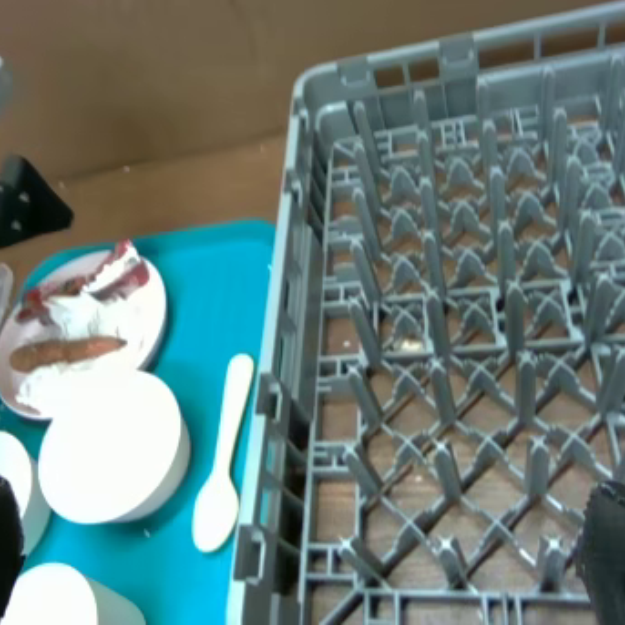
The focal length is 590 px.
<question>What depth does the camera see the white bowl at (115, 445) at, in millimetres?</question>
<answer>Depth: 473 mm.</answer>
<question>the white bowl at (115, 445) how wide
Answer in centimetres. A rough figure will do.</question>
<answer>My estimate is 12 cm.</answer>
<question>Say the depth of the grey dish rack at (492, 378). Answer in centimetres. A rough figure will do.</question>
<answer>42 cm.</answer>
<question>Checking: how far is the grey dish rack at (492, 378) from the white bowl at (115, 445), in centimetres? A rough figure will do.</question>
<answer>About 30 cm apart.</answer>
